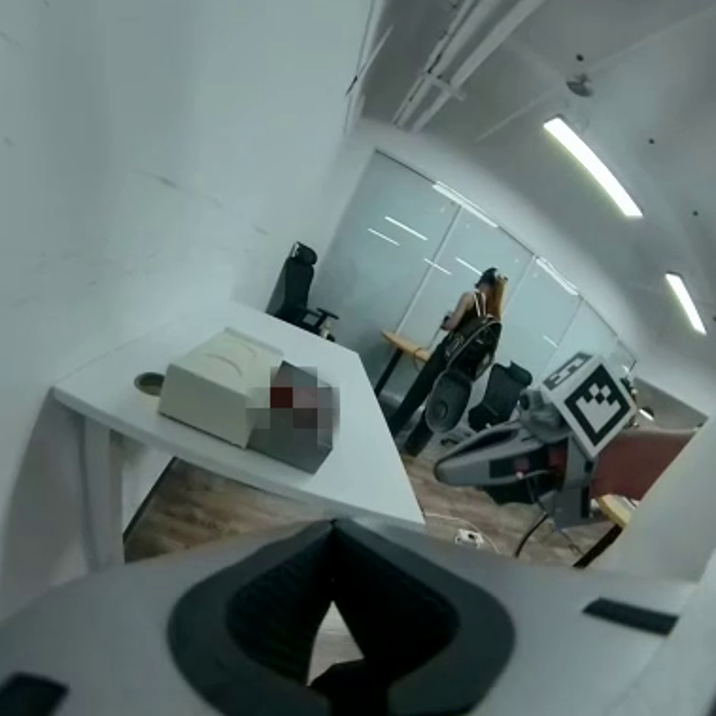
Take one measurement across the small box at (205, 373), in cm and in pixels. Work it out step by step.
Real size ≈ 13.5 cm
Edge pixels: (172, 360), (265, 399)
Size in pixels = √((265 - 172)² + (399 - 360)²) = 101 px
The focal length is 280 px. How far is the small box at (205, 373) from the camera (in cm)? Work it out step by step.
Depth = focal length × real size / size in pixels = 280 × 13.5 / 101 = 37.4 cm
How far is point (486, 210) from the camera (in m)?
2.340
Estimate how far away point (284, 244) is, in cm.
173.1
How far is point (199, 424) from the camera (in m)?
0.373
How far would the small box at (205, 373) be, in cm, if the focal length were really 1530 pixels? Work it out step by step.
Depth = focal length × real size / size in pixels = 1530 × 13.5 / 101 = 204.5 cm
